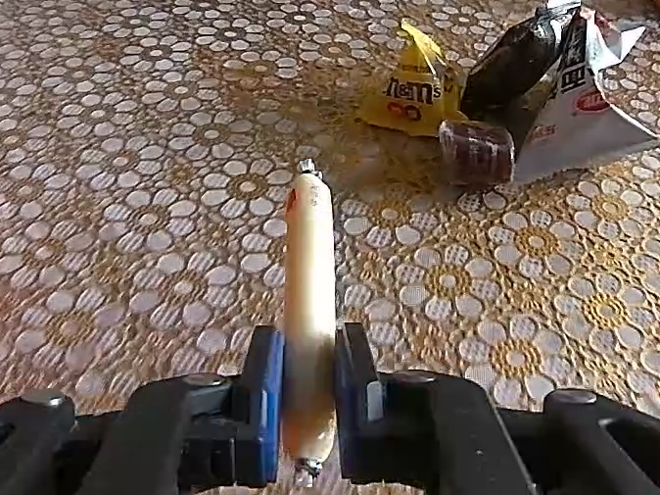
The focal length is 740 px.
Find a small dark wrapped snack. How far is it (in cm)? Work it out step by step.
Location: (474, 151)
Edge pixels: (442, 154), (515, 154)
Apparent size = 515 - 442 = 73 px
Actual size: about 3.3 cm
Depth = focal length * actual size / apparent size = 740 * 3.3 / 73 = 33.5 cm
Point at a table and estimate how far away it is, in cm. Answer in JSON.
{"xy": [22, 202], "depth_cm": 32.4}
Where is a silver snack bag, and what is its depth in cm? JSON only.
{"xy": [575, 104], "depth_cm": 32.2}
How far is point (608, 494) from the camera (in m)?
0.067
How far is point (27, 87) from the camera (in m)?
0.397
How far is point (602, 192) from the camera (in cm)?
33.3
